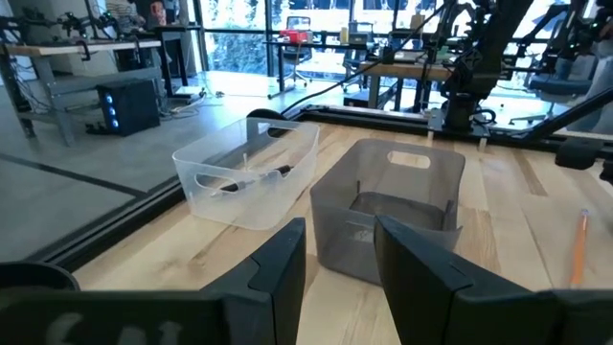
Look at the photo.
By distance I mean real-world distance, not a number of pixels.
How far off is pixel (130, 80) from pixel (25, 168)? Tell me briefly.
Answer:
Approximately 1169 mm.
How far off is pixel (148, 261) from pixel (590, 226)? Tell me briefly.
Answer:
Approximately 535 mm.
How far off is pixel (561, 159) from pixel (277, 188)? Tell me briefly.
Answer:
Approximately 374 mm.
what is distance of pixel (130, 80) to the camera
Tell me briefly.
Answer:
About 2999 mm.
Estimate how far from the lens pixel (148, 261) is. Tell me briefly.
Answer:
About 320 mm.
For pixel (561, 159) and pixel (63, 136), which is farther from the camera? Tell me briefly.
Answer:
The more distant is pixel (63, 136).
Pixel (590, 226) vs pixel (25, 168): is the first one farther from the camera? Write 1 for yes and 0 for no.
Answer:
0
